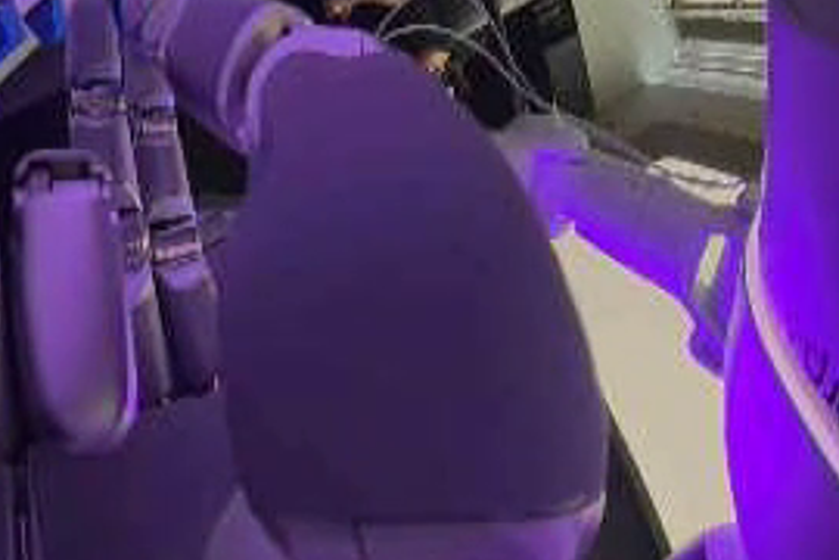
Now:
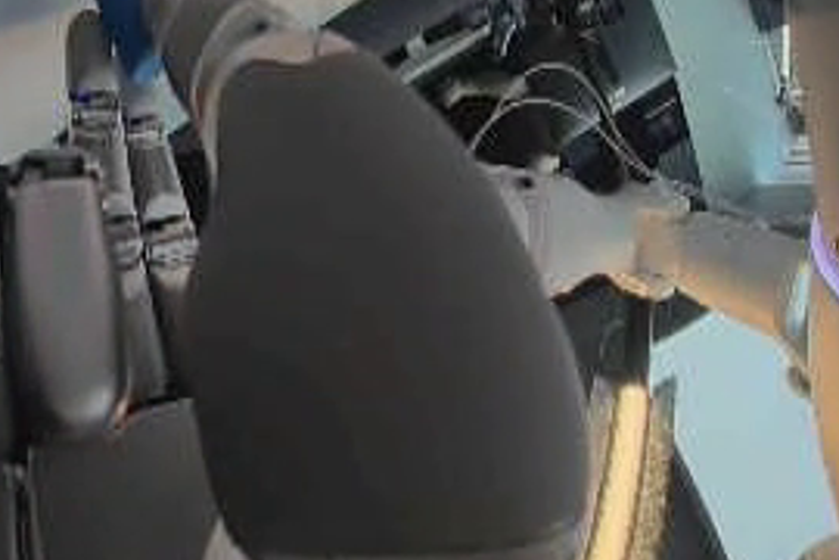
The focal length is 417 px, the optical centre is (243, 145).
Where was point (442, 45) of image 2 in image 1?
out of view
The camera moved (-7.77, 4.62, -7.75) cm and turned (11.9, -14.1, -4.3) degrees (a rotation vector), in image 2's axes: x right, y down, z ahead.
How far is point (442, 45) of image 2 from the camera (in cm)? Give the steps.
Match in image 1: out of view, so can't triangulate
Depth by eye: about 156.1 cm
